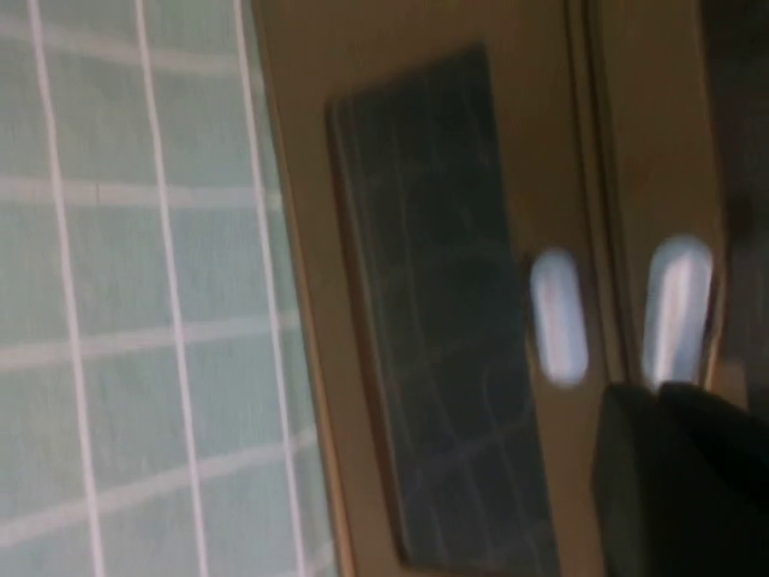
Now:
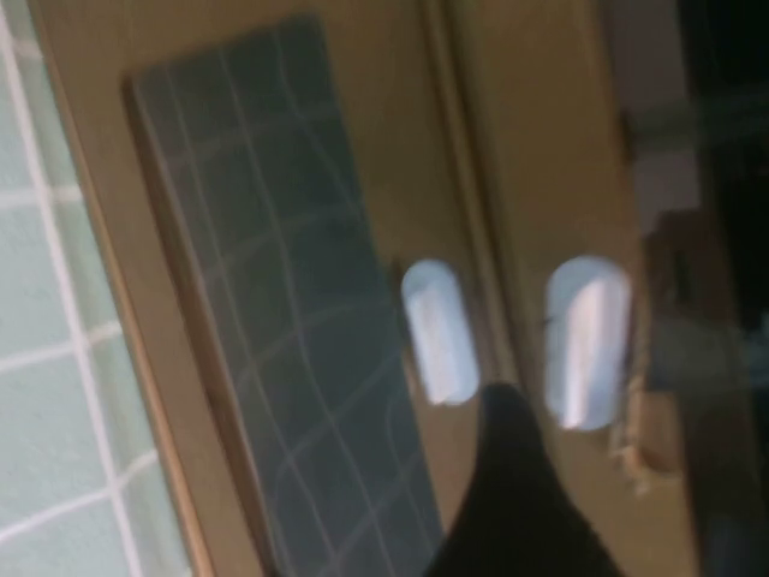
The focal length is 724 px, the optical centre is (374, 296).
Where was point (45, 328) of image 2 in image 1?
[246, 312]
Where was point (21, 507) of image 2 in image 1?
[214, 443]
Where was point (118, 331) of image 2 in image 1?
[295, 325]
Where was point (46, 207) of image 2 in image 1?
[257, 223]
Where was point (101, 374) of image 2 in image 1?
[279, 355]
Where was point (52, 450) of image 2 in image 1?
[240, 405]
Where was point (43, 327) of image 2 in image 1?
[245, 311]
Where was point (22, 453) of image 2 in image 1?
[220, 402]
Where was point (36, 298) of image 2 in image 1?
[243, 289]
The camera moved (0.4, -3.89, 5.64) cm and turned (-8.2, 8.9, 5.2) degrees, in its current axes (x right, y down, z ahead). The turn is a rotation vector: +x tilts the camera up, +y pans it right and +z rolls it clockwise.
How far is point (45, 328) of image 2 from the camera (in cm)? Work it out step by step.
Match in image 1: (246, 312)
Lens distortion: small
Corrected for the turn = (246, 312) rotated by (8.2, -8.9, -5.2) degrees = (122, 224)
Disparity in y = 224 - 328 = -104 px
Pixels from centre = 224 - 296 = -72 px
Depth = (focal length · move down - pixels from centre · move ahead) / disparity = (724 · (-3.89) - (-72) · 5.64) / (-104) = (-2816.36 - (-406.08)) / (-104) = -2410.28 / (-104) = 23.2 cm
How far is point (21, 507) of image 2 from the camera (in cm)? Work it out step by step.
Match in image 1: (214, 443)
Lens distortion: small
Corrected for the turn = (214, 443) rotated by (8.2, -8.9, -5.2) degrees = (105, 361)
Disparity in y = 361 - 507 = -146 px
Pixels from centre = 361 - 296 = 65 px
Depth = (focal length · move down - pixels from centre · move ahead) / disparity = (724 · (-3.89) - 65 · 5.64) / (-146) = (-2816.36 - 366.6) / (-146) = -3182.96 / (-146) = 21.8 cm
